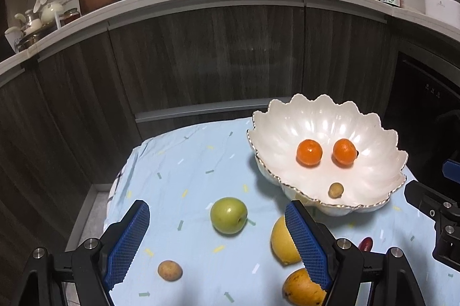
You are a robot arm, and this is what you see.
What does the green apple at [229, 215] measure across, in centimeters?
4.7 centimeters
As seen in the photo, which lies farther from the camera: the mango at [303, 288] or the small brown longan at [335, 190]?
the small brown longan
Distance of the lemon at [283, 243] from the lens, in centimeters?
20.2 centimeters
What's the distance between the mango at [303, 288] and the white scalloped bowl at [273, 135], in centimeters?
27.2 centimeters
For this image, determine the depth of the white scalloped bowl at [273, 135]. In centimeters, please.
37.4 centimeters
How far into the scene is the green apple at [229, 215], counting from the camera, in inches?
9.4 inches
